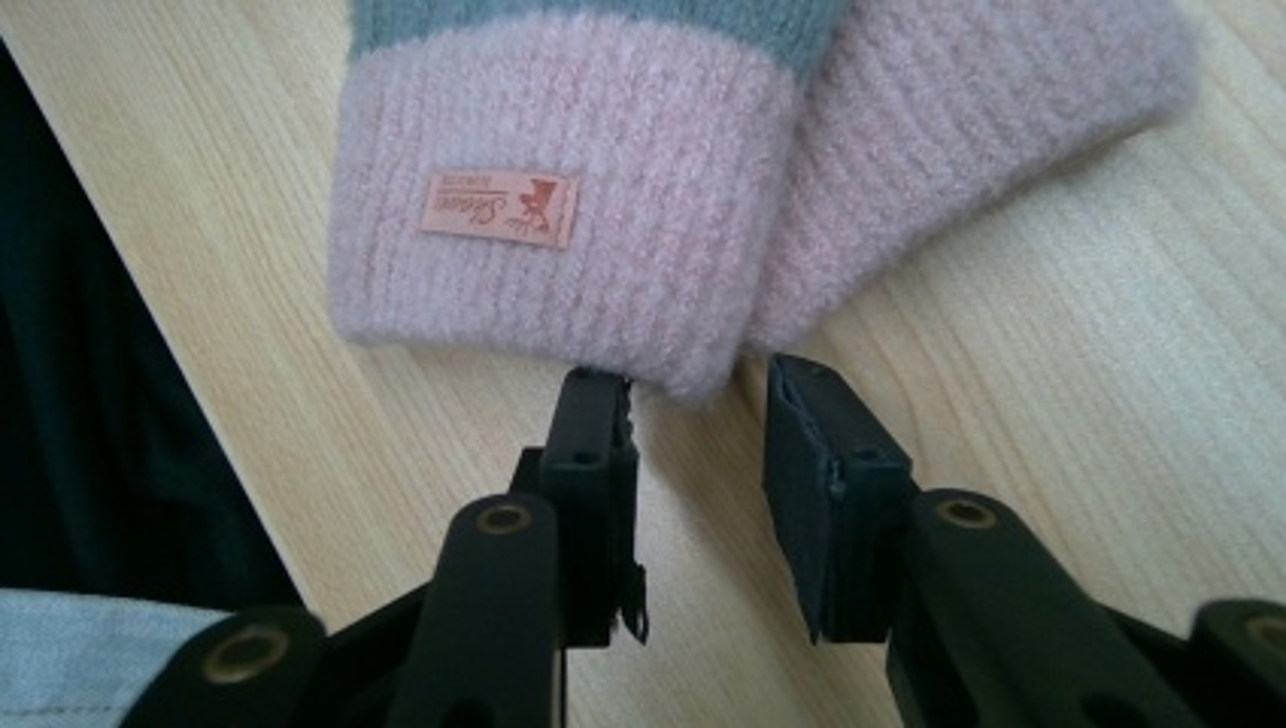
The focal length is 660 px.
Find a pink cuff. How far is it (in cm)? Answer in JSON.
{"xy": [580, 229], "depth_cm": 10.1}
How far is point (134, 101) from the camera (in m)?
0.15
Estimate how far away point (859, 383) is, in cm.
11.5
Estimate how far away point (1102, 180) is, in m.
0.11
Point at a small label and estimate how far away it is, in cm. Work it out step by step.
Position in the image: (501, 207)
Opposite edges: (495, 237), (503, 171)
Size in the image = sqrt((503 - 495)**2 + (237 - 171)**2) = 66 px
Actual size ~ 1.1 cm
Depth = focal length * actual size / size in the image = 660 * 1.1 / 66 = 11.0 cm
